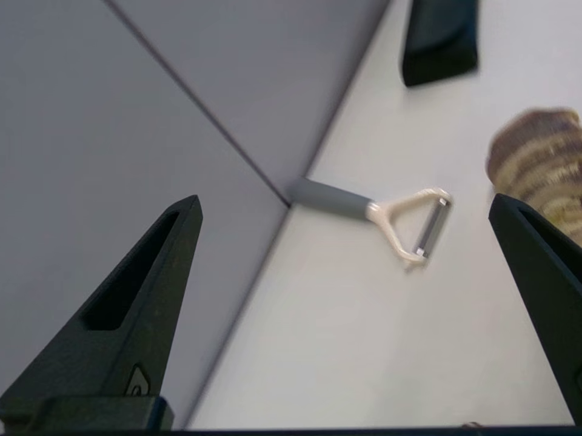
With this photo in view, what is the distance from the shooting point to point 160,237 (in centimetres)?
10.1

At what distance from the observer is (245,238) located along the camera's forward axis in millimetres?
347

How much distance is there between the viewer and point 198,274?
0.309 metres

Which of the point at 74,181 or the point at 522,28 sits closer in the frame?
the point at 74,181

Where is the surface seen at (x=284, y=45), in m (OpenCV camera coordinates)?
(-0.006, -0.156, 0.354)

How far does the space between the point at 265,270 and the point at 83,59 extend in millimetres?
214

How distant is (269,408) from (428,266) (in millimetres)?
160

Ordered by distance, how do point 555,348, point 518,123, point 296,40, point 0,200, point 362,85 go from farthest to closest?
point 362,85 > point 296,40 > point 518,123 > point 0,200 > point 555,348

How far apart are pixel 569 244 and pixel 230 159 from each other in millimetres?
265

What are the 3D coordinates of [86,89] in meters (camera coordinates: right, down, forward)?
(-0.115, -0.073, 0.229)

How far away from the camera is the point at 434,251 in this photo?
29.2 centimetres

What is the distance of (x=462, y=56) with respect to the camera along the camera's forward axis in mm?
361

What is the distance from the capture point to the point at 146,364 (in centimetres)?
8.0

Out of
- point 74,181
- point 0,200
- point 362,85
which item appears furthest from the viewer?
point 362,85

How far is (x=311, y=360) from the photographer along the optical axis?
0.968 ft

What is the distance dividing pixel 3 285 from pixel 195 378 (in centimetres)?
16.2

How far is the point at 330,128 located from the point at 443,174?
14.7 cm

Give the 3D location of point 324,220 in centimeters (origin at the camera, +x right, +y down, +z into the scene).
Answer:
(3.1, 0.3, 36.0)

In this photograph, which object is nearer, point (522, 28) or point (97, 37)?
point (97, 37)

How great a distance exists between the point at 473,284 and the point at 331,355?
0.380 feet

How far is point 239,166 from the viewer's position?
329 mm

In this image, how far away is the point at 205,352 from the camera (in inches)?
12.83

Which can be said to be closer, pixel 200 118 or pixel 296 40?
pixel 200 118
